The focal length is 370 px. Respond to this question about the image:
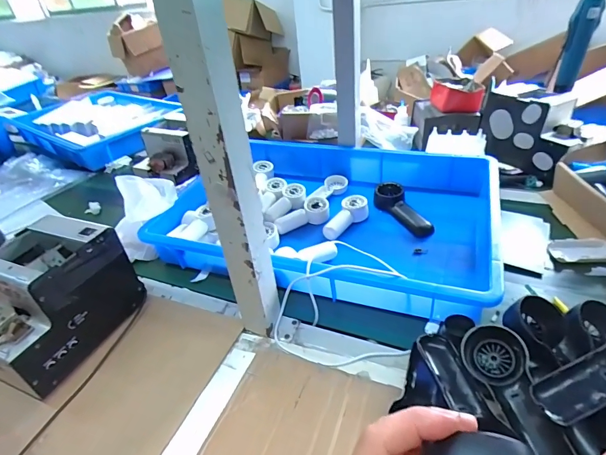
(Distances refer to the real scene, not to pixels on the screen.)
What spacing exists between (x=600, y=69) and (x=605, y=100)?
183mm

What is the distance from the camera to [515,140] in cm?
76.1

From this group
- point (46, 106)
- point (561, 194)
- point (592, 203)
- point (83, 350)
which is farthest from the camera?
point (46, 106)

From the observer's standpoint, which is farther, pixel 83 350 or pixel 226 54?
pixel 83 350

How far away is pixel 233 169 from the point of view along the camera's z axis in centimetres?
36.1

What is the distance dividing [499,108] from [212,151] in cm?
70.2

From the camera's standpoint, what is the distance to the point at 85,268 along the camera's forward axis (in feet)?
1.546

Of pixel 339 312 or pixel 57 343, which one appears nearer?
pixel 57 343

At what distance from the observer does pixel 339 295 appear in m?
0.543

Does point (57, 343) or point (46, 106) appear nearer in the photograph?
point (57, 343)

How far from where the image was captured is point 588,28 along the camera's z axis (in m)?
0.753

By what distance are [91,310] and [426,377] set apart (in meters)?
0.433

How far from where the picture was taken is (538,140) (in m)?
0.730

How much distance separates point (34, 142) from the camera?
4.302 feet

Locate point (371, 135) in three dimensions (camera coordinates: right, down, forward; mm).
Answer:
(156, -210, 835)

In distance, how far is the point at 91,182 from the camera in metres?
1.027

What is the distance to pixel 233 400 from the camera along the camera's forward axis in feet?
1.404

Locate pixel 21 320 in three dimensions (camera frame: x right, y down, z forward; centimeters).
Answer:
(-34.5, 11.3, 44.7)

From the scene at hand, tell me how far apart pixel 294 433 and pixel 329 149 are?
0.576 metres

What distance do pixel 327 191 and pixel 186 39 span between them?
516mm

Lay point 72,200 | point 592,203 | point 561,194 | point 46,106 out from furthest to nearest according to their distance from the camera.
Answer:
point 46,106
point 72,200
point 561,194
point 592,203

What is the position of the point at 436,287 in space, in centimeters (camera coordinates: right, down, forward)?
(16.9, 7.6, 46.1)

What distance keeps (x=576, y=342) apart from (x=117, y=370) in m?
0.559
